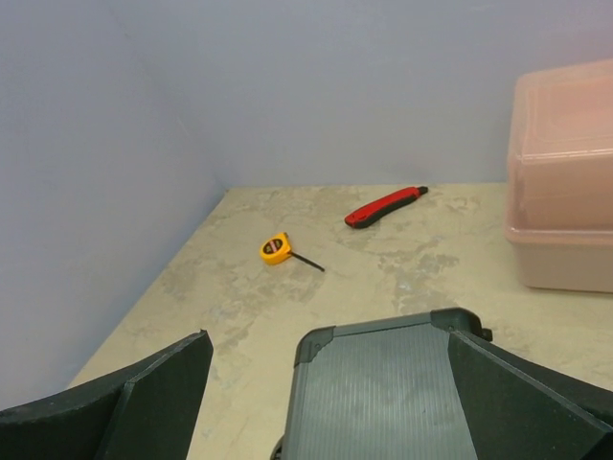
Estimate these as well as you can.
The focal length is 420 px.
[request] What is the distance between the ribbed lid @ (382,393) and the surface at (533,253), measured point to point (m)? No need to be exact.
[reply] ~0.24 metres
[request] What depth does the camera see the surface at (145,347) at (m)? No need to be exact.
[reply] ~0.74 metres
[request] From the camera's point of view, which is nearer: the surface at (66,316) or the ribbed lid @ (382,393)?
[reply] the ribbed lid @ (382,393)
[request] Taking 0.2 metres as the threshold, is the surface at (533,253) beyond it from the camera? Write 1 for yes and 0 for no.
[reply] 1
